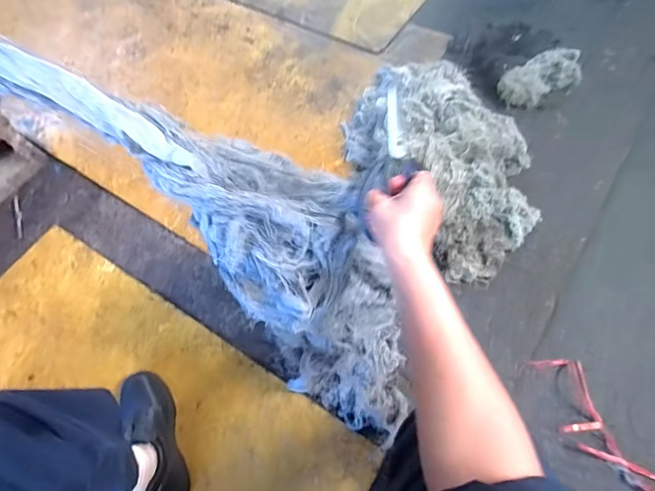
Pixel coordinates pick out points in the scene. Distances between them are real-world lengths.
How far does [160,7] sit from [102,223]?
90.4 centimetres

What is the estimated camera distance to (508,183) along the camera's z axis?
103.9 centimetres

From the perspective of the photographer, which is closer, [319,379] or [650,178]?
[319,379]

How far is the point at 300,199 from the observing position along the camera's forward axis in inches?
18.26

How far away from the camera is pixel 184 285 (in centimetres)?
96.7

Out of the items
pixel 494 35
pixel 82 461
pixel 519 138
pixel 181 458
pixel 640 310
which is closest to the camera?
pixel 82 461

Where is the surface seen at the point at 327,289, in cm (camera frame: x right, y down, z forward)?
(0.0, 5.5, 50.7)

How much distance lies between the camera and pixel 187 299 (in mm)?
950

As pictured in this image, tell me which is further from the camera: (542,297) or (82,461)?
(542,297)

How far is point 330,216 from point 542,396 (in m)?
0.623

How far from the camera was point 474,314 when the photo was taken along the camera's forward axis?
898 mm

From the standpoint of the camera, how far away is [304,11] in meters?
1.417

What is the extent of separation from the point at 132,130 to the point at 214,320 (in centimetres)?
62.1

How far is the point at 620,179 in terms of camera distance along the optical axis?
1.090m

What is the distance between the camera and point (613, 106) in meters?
1.217

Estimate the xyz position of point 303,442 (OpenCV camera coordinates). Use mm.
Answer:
(-47, 392, 799)

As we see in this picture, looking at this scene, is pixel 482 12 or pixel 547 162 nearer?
pixel 547 162

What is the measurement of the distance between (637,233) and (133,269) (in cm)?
126.2

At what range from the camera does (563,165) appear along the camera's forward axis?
3.648ft

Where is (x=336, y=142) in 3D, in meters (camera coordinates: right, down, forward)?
(0.025, -0.291, 1.135)

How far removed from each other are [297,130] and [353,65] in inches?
12.52

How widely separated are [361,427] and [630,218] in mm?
866

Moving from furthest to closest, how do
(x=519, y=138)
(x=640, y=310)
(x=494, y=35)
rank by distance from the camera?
1. (x=494, y=35)
2. (x=519, y=138)
3. (x=640, y=310)
